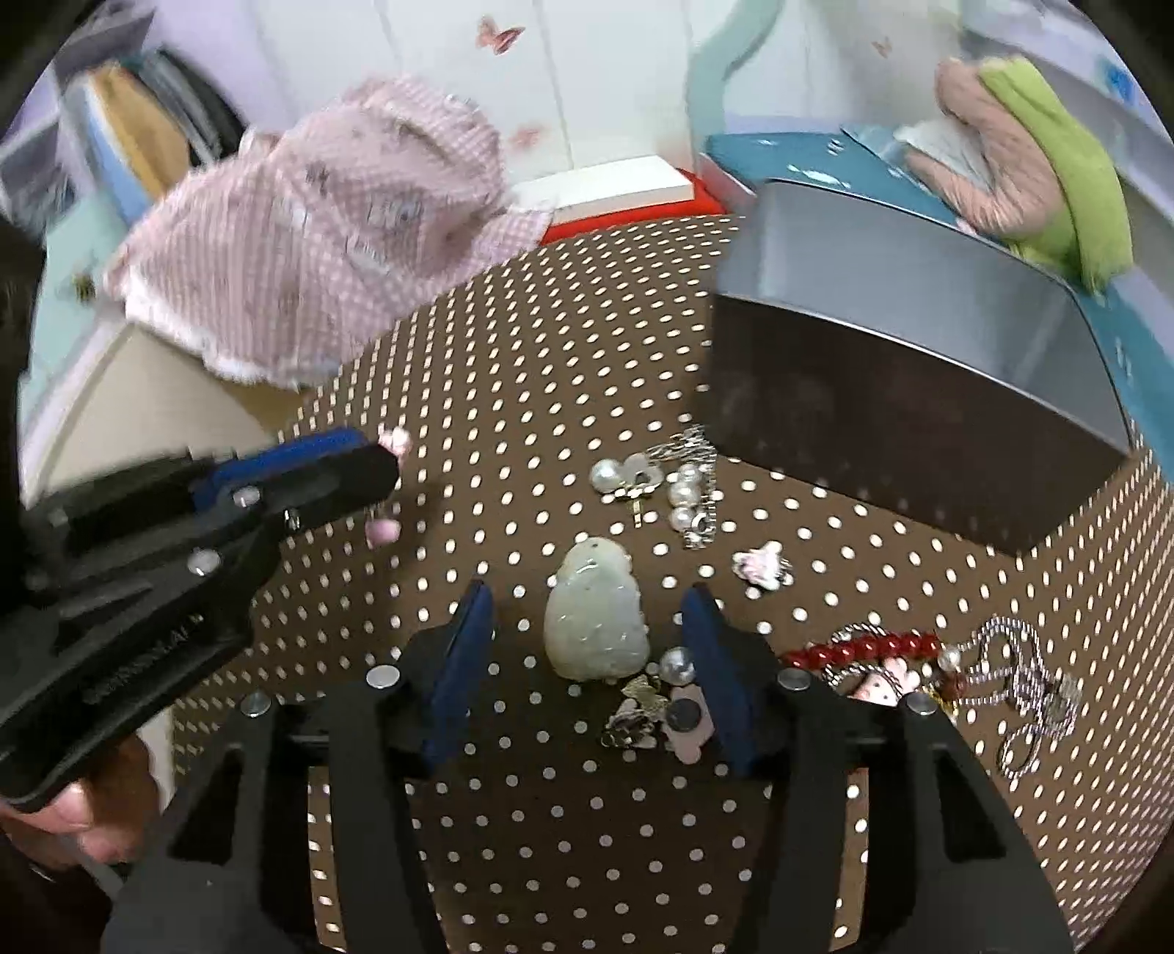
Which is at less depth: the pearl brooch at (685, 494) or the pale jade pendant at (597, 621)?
The pale jade pendant, it seems.
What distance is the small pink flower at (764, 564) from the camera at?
About 12.6 cm from the camera.
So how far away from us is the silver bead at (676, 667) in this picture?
The depth is 11.7 cm.
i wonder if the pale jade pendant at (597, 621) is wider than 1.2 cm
Yes.
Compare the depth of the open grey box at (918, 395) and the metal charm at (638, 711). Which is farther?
The metal charm is more distant.
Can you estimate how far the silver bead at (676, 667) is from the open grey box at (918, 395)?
I get 9.8 cm.
